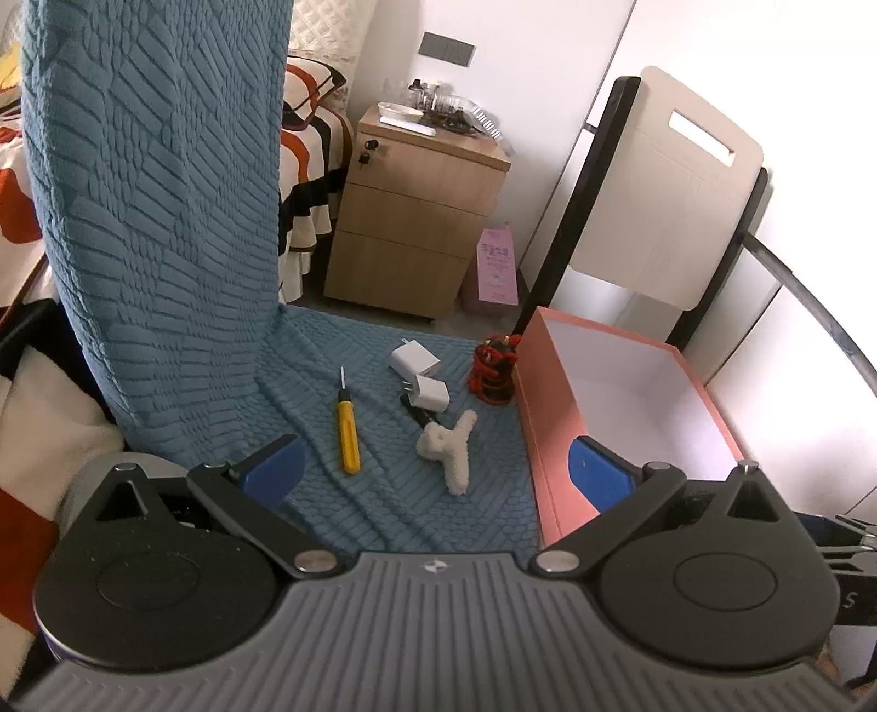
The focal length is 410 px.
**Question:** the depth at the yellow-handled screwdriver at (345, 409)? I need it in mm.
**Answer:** 481

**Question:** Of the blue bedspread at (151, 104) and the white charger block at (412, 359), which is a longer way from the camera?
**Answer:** white charger block

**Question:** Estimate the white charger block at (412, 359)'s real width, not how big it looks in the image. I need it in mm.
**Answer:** 59

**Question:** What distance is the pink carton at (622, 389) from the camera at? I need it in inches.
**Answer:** 27.6

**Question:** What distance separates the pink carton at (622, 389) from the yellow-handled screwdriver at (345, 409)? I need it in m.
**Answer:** 0.500

